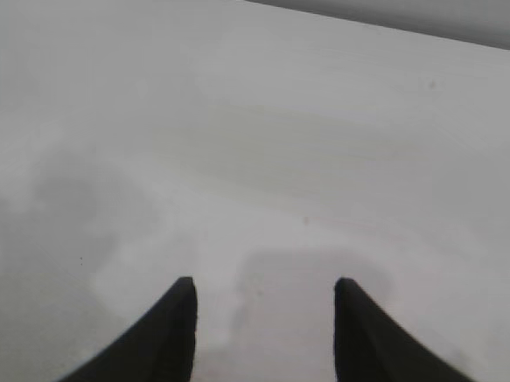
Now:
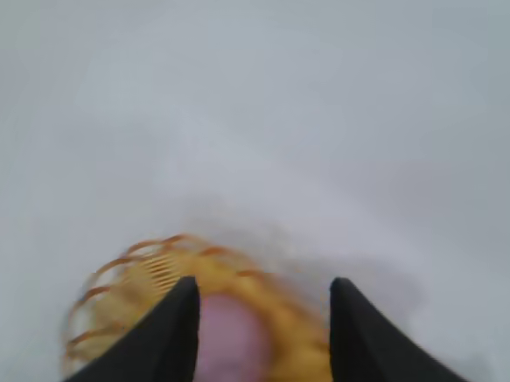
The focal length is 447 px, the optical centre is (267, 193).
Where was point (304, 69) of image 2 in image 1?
[25, 118]
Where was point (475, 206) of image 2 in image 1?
[197, 217]
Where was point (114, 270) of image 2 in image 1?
out of view
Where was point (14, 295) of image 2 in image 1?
out of view
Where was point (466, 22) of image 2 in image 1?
[170, 45]
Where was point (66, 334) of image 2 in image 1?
out of view
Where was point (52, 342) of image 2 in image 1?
out of view
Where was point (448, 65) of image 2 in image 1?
[158, 89]
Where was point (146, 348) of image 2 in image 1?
on the gripper
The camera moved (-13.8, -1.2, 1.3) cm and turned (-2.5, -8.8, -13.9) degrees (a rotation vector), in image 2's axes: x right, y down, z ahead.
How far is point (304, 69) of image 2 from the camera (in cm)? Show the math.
Match in image 1: (25, 118)
Lens distortion: small
With the camera's turn undone = (25, 118) rotated by (2.5, 8.8, 13.9) degrees = (130, 58)
Parallax in x = 130 - 304 = -174 px
Pixels from centre = 130 - 267 = -137 px
Depth = (focal length * move right - pixels from centre * move ahead) / parallax = (447 * (-13.8) - (-137) * 1.3) / (-174) = (-6168.6 - (-178.1)) / (-174) = -5990.5 / (-174) = 34.4 cm
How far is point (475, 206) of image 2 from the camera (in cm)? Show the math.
Match in image 1: (197, 217)
Lens distortion: small
With the camera's turn undone = (197, 217) rotated by (2.5, 8.8, 13.9) degrees = (264, 188)
Parallax in x = 264 - 475 = -211 px
Pixels from centre = 264 - 267 = -3 px
Depth = (focal length * move right - pixels from centre * move ahead) / parallax = (447 * (-13.8) - (-3) * 1.3) / (-211) = (-6168.6 - (-3.9)) / (-211) = -6164.7 / (-211) = 29.2 cm
